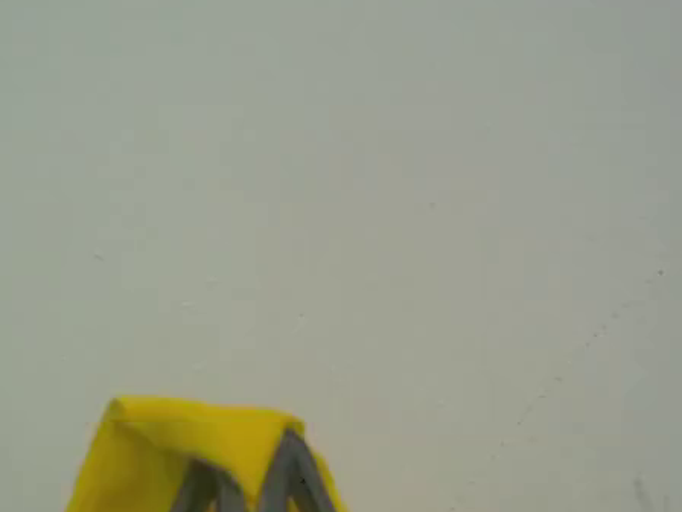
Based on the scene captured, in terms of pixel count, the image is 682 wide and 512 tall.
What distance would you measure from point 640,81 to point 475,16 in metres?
0.064

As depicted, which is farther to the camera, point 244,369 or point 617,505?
point 617,505

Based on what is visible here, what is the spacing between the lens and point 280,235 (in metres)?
0.271

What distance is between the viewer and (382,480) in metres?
0.252

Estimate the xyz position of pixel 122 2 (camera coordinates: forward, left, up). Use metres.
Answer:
(0.269, 0.077, 0.089)

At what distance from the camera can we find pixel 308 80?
0.277 meters

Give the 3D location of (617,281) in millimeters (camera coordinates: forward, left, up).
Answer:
(291, -102, -10)

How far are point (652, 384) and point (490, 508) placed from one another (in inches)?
3.10

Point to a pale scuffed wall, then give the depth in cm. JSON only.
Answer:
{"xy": [676, 118], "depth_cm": 29.1}

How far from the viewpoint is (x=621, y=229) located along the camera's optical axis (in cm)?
29.3

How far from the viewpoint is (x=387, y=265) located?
0.277 m

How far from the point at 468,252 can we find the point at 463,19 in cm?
8.4

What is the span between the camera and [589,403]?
282 millimetres

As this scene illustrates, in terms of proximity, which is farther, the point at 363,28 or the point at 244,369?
the point at 363,28

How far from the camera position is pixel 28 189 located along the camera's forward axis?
256mm

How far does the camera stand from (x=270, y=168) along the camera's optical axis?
0.897 feet
